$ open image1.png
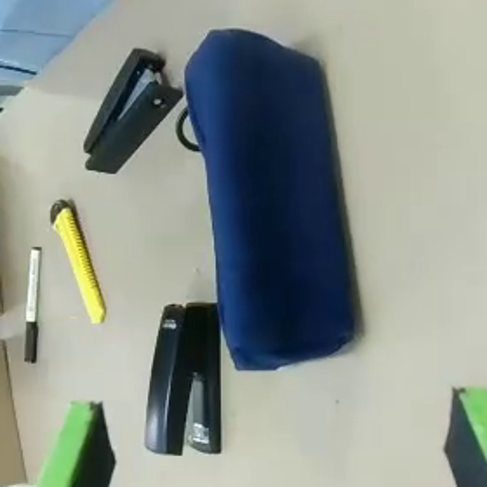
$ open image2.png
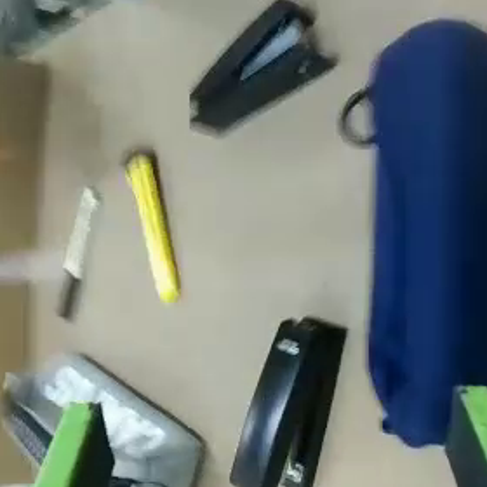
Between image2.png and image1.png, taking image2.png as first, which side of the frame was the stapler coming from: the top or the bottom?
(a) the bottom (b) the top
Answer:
a
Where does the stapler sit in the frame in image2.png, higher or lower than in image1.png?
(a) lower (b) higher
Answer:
a
